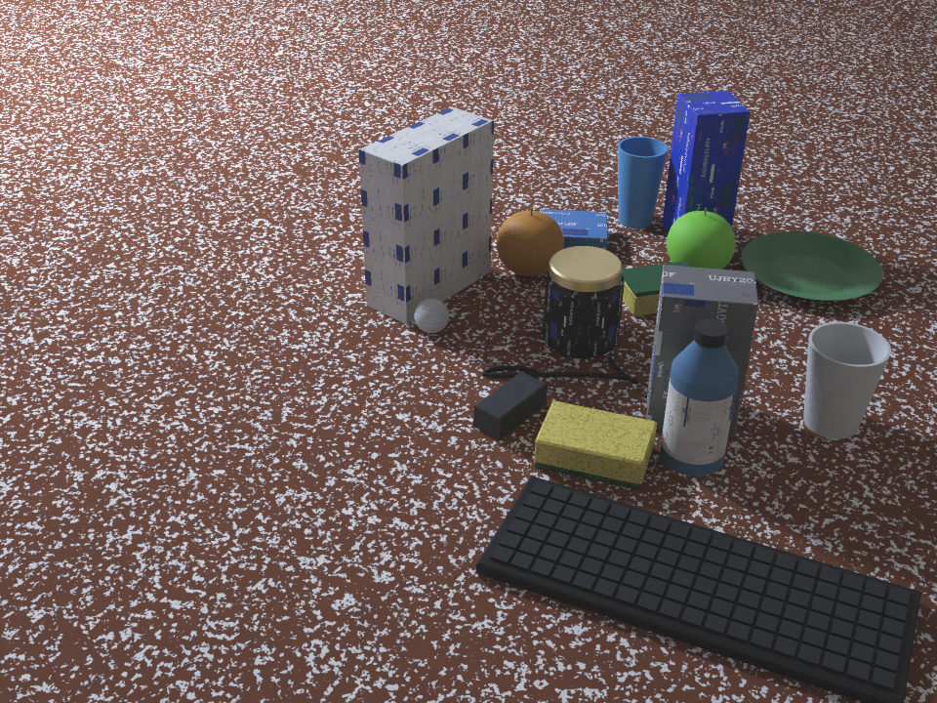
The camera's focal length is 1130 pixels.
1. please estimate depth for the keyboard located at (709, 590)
95.6 centimeters
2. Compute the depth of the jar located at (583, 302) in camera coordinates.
121.8 centimeters
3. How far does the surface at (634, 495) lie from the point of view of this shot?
107.9 centimeters
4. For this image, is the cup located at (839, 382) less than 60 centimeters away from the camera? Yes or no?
No
